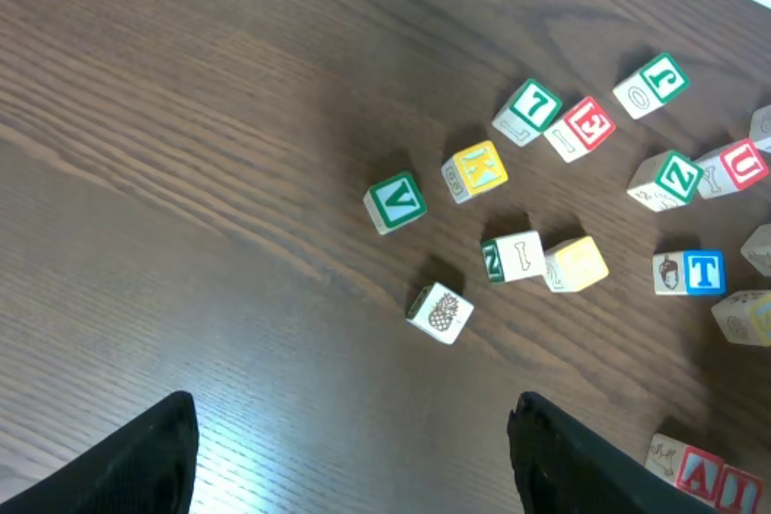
Does the cube at (659,82) need moving right or left to be centred horizontally in the frame?
Options: right | left
left
In screen terms, is the plain wooden block at (752,315) up or down from the cube at (659,82)?
Options: up | down
down
Looking at the gripper camera image, is the cube at (659,82) narrower than 0.04 metres?
Options: Yes | No
Yes
